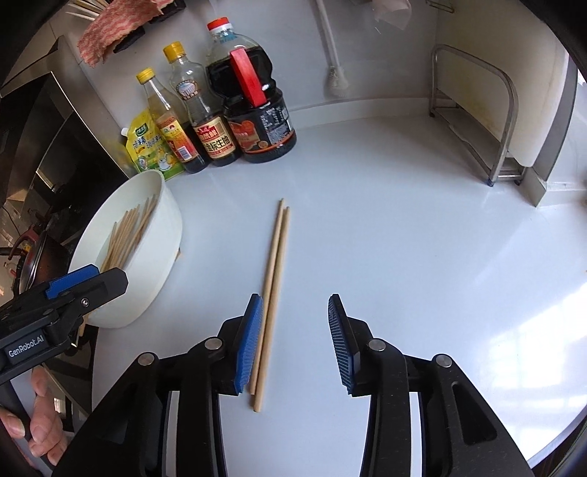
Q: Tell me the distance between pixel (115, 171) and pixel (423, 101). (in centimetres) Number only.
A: 67.5
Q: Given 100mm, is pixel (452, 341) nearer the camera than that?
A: No
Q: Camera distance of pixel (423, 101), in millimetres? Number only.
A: 320
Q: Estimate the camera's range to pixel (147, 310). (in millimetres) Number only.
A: 266
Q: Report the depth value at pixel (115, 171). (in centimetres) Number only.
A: 37.0
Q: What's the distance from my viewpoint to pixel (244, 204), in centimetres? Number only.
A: 32.0
